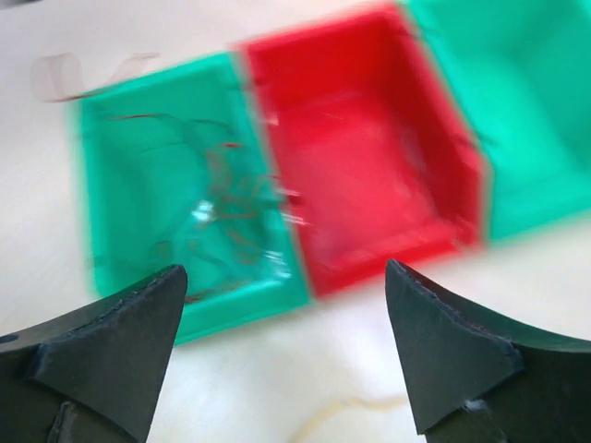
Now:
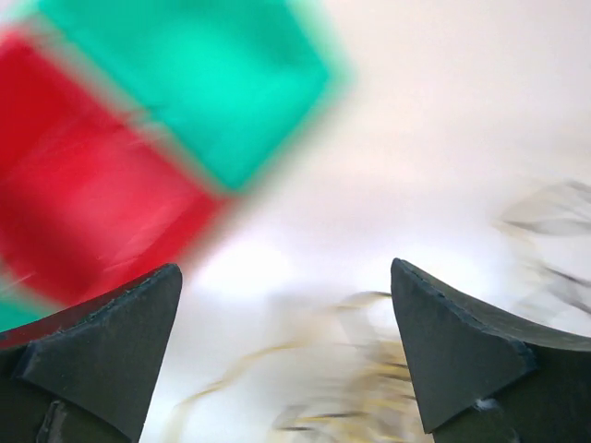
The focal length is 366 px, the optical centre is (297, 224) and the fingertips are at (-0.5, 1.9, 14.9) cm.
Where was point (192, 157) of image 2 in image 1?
[489, 193]
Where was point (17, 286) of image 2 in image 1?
[292, 226]
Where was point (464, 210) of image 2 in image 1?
out of view
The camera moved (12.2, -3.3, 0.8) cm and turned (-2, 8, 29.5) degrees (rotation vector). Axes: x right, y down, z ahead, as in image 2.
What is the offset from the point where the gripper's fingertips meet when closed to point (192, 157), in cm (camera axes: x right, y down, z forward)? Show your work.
Match in image 1: (489, 193)
Lens distortion: small
Without the rotation = (489, 193) rotated by (2, -8, -29.5) degrees = (391, 109)
Parallax in x = 391 − 192 = 199 px
Pixels from centre = 391 − 297 = 94 px
Depth = (focal length × move right − pixels from centre × move ahead) / parallax = (366 × 12.2 − 94 × 0.8) / 199 = (4465.2 − 75.2) / 199 = 4390 / 199 = 22.1 cm
Right of the camera = (x − centre x) × depth / focal length = (192 − 297) × 22.1 / 366 = -6.3 cm
Down from the camera = (y − centre y) × depth / focal length = (157 − 224) × 22.1 / 366 = -4.0 cm
Offset = (right, down, depth) − fingertips = (-6.3, -4.0, 22.1) − (-0.5, 1.9, 14.9) = (-5.8, -5.9, 7.2) cm
Between the fingers? no
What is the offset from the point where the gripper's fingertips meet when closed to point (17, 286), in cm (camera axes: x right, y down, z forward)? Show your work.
Match in image 1: (292, 226)
Lens distortion: small
Without the rotation = (292, 226) rotated by (2, -8, -29.5) degrees = (241, 229)
Parallax in x = 241 − 17 = 224 px
Pixels from centre = 241 − 297 = -56 px
Depth = (focal length × move right − pixels from centre × move ahead) / parallax = (366 × 12.2 − (-56) × 0.8) / 224 = (4465.2 − (-44.8)) / 224 = 4510 / 224 = 20.1 cm
Right of the camera ≈ -15.6 cm
Down from the camera ≈ 3.5 cm
Offset = (right, down, depth) − fingertips = (-15.6, 3.5, 20.1) − (-0.5, 1.9, 14.9) = (-15.1, 1.6, 5.2) cm
Between the fingers? no
